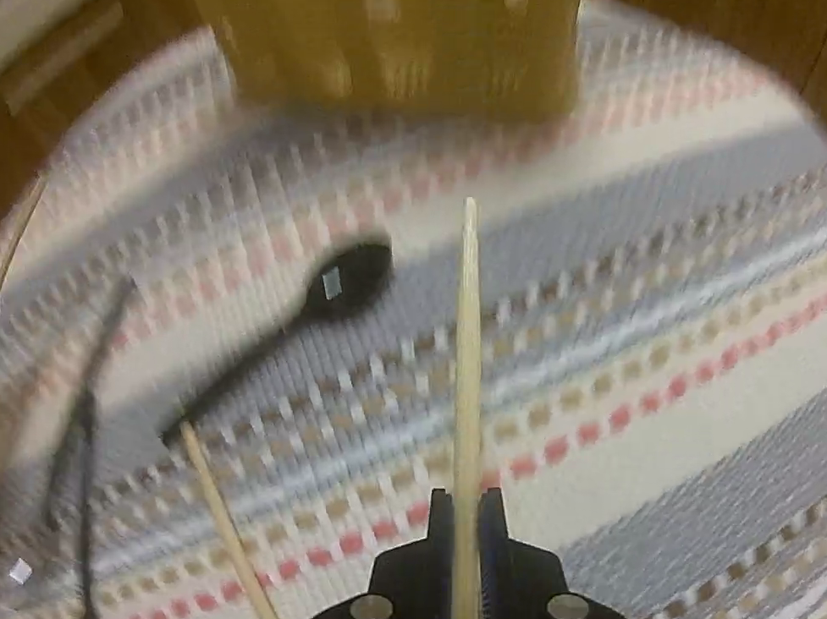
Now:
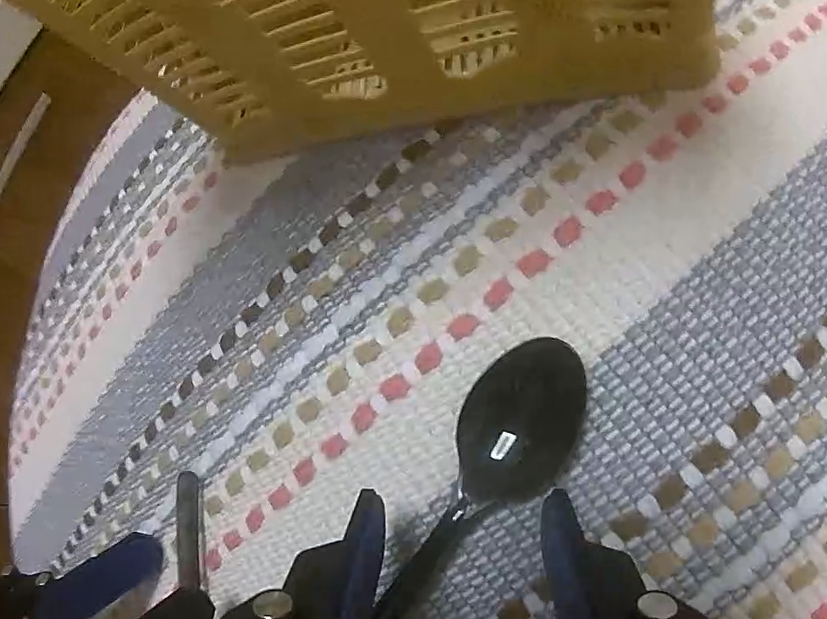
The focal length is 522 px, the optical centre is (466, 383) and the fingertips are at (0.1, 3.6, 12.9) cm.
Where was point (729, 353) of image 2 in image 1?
[492, 278]
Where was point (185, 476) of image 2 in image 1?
[124, 280]
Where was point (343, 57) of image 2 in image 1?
[326, 48]
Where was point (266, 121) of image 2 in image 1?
[272, 77]
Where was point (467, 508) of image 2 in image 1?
[296, 326]
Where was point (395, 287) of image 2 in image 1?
[306, 192]
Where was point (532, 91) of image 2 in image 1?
[432, 102]
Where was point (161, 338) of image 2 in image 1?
[146, 193]
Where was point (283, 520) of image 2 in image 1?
[183, 324]
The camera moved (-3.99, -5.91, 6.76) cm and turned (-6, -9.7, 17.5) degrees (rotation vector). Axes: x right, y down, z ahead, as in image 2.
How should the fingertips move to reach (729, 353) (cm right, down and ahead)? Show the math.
In image 1: (492, 278)
Lens distortion: too large to triangulate
Depth ≈ 11.6 cm
Right of the camera ≈ 6.4 cm
Down from the camera ≈ -0.7 cm
Offset = (right, down, depth) - fingertips = (6.4, -0.7, 11.6) - (0.1, 3.6, 12.9) = (6.3, -4.3, -1.3) cm
Between the fingers? no
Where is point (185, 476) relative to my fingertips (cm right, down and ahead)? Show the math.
In image 1: (124, 280)
Lens distortion: too large to triangulate
Depth ≈ 16.4 cm
Right of the camera ≈ -10.0 cm
Down from the camera ≈ 3.3 cm
Offset = (right, down, depth) - fingertips = (-10.0, 3.3, 16.4) - (0.1, 3.6, 12.9) = (-10.1, -0.3, 3.5) cm
Between the fingers? no
